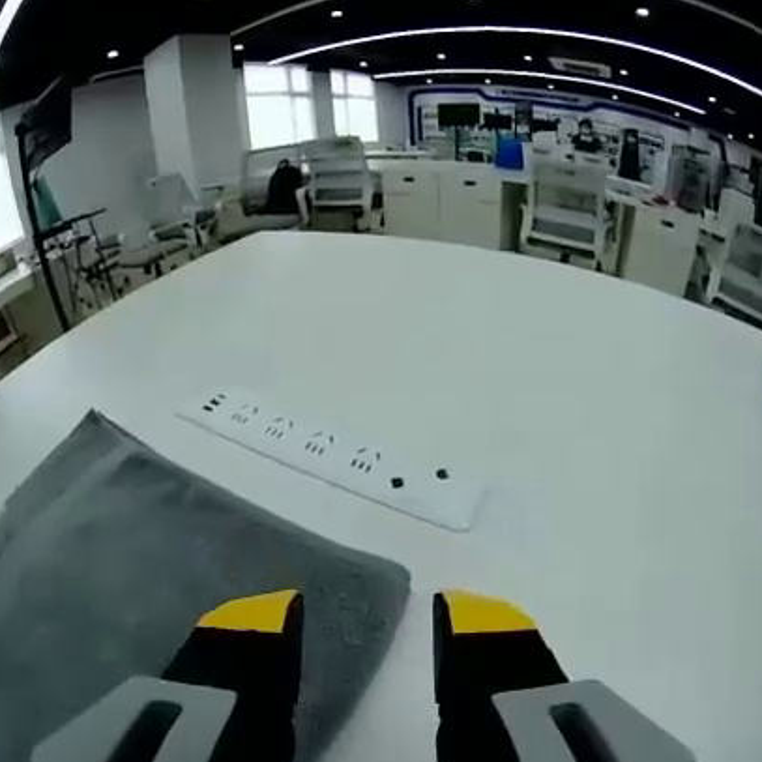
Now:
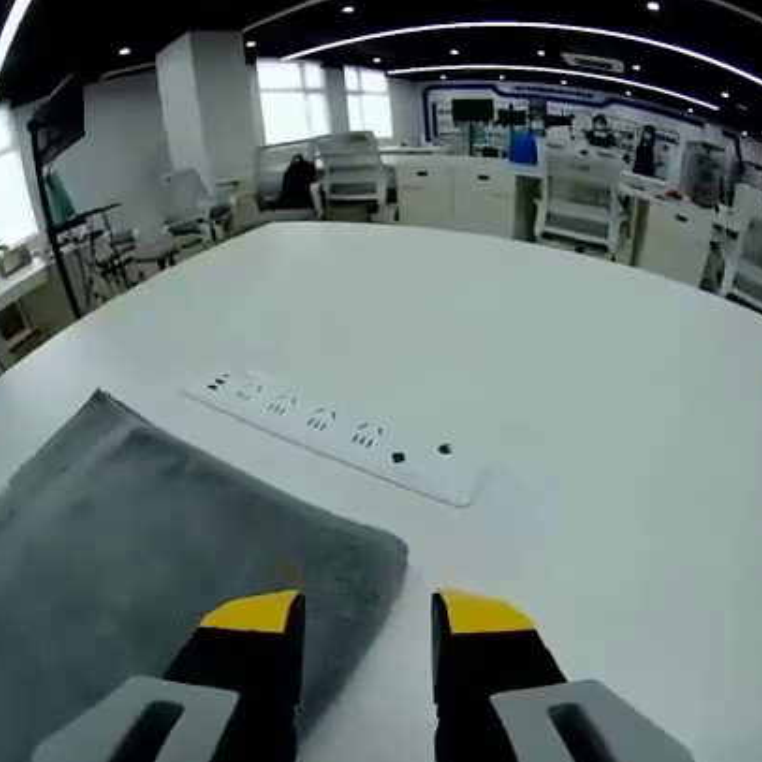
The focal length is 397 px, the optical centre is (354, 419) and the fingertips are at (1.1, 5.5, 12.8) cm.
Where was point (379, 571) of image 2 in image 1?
[385, 599]
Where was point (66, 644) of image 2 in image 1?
[69, 668]
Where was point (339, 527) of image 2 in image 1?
[345, 556]
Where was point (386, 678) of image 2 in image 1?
[392, 700]
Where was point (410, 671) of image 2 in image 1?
[414, 691]
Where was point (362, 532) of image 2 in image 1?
[367, 561]
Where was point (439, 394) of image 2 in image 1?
[434, 414]
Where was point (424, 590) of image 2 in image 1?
[427, 615]
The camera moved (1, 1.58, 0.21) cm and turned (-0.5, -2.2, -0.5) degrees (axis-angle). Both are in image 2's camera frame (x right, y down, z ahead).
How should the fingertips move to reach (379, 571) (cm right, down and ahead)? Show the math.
In image 1: (385, 599)
Lens distortion: too large to triangulate
Estimated depth ≈ 20.5 cm
Right of the camera ≈ 1.4 cm
Down from the camera ≈ 8.3 cm
Offset = (right, down, depth) - fingertips = (1.4, 8.3, 20.5) - (1.1, 5.5, 12.8) = (0.3, 2.8, 7.7) cm
Would the fingertips close on that exact spot? no
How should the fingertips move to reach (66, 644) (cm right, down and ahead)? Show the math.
In image 1: (69, 668)
Lens distortion: too large to triangulate
Estimated depth ≈ 17.2 cm
Right of the camera ≈ -18.5 cm
Down from the camera ≈ 14.5 cm
Offset = (right, down, depth) - fingertips = (-18.5, 14.5, 17.2) - (1.1, 5.5, 12.8) = (-19.6, 9.0, 4.4) cm
Would the fingertips close on that exact spot? no
